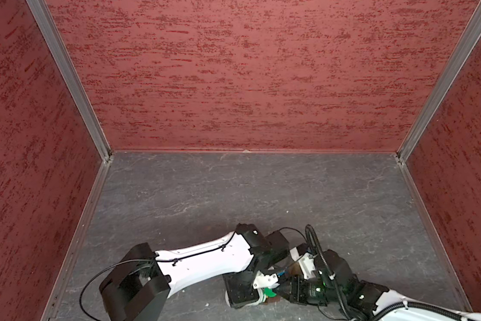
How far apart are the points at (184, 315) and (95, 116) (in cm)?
77.4
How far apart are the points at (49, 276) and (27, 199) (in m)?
0.26
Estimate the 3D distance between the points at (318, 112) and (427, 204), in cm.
52.1
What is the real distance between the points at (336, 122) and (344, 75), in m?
0.20
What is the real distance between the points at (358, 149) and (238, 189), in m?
0.53
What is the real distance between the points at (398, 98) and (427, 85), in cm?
9.5
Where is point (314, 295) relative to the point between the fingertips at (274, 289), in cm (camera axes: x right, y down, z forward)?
8.3, -2.0, -9.9
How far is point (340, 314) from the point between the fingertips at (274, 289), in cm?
20.5
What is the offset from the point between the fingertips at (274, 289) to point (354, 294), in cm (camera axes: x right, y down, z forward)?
15.1, -4.6, -16.7
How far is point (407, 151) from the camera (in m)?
1.23
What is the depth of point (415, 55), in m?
0.95
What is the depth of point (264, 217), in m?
1.05
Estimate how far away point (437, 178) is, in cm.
107.2
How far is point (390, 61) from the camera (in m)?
0.97
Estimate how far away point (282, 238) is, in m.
0.70
